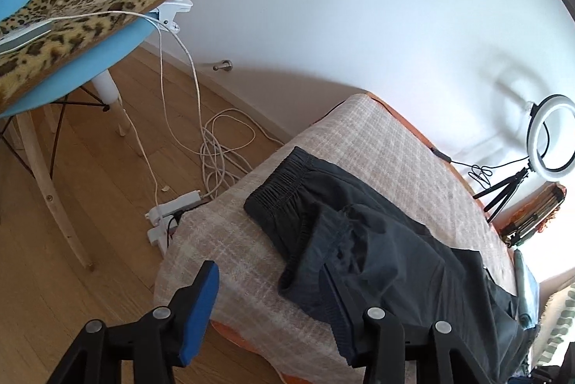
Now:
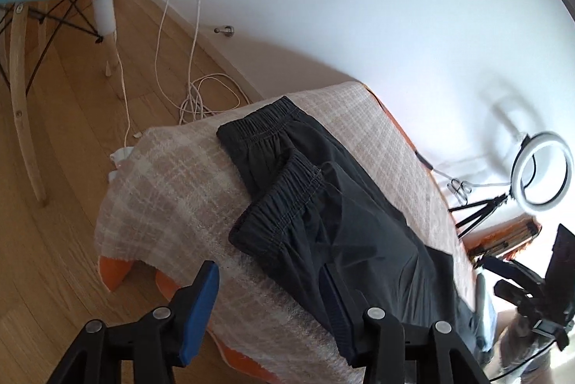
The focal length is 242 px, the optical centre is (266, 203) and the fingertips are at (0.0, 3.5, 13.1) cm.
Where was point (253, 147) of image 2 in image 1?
[278, 214]
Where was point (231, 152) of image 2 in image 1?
[260, 223]
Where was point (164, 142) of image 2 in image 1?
[200, 225]
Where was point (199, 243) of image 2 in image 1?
[249, 305]
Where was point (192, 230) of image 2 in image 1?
[241, 297]
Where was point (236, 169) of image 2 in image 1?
[267, 237]
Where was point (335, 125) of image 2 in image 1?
[348, 156]
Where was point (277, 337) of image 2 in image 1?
[324, 364]
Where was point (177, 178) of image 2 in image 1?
[220, 258]
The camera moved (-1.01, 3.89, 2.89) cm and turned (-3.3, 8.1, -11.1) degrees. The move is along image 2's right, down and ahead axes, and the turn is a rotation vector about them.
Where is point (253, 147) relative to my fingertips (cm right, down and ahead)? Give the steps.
Match in image 1: (278, 214)
Lens distortion: small
Corrected for the turn = (278, 214) rotated by (3.3, -8.1, 11.1) degrees = (243, 199)
Parallax in y = 199 - 147 = 52 px
Pixels from centre = 199 - 203 = -4 px
Depth = (focal length · move down - pixels from centre · move ahead) / parallax = (242 · 3.89 - (-4) · 2.89) / 52 = (941.38 - (-11.56)) / 52 = 952.94 / 52 = 18.3 cm
Right of the camera = (x - centre x) · depth / focal length = (253 - 266) · 18.3 / 242 = -1.0 cm
Down from the camera = (y - centre y) · depth / focal length = (147 - 203) · 18.3 / 242 = -4.2 cm
From the fingertips = (right, down, depth) - fingertips = (-1.0, -4.2, 18.3) - (0.0, 3.5, 13.1) = (-1.0, -7.7, 5.2) cm
Between the fingers? no
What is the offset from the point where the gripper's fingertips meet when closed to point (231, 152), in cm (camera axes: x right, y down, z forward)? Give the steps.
Match in image 1: (260, 223)
Lens distortion: small
Corrected for the turn = (260, 223) rotated by (3.3, -8.1, 11.1) degrees = (223, 204)
Parallax in y = 204 - 152 = 52 px
Pixels from centre = 204 - 203 = 1 px
Depth = (focal length · move down - pixels from centre · move ahead) / parallax = (242 · 3.89 - 1 · 2.89) / 52 = (941.38 - 2.89) / 52 = 938.49 / 52 = 18.0 cm
Right of the camera = (x - centre x) · depth / focal length = (231 - 266) · 18.0 / 242 = -2.6 cm
Down from the camera = (y - centre y) · depth / focal length = (152 - 203) · 18.0 / 242 = -3.8 cm
From the fingertips = (right, down, depth) - fingertips = (-2.6, -3.8, 18.0) - (0.0, 3.5, 13.1) = (-2.6, -7.3, 4.9) cm
Between the fingers? no
